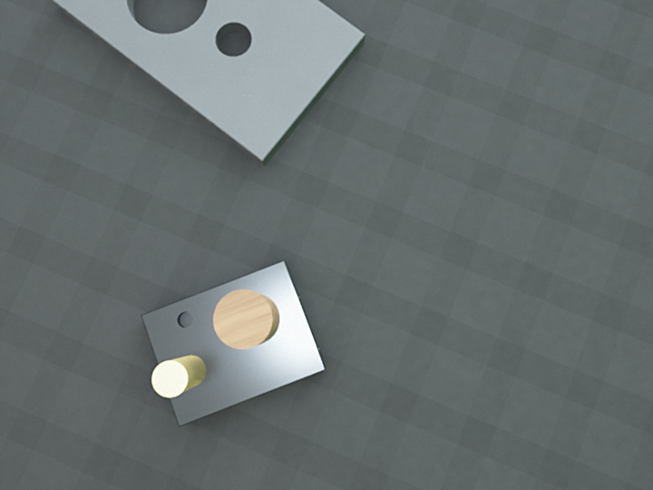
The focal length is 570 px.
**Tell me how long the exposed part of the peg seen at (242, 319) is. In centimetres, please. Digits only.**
4.0

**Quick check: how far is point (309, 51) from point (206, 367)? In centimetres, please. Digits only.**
16.6

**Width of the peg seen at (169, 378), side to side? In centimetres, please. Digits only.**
1.5

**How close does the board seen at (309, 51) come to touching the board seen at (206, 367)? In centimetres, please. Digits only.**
5.1

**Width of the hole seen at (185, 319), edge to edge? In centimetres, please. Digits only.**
0.8

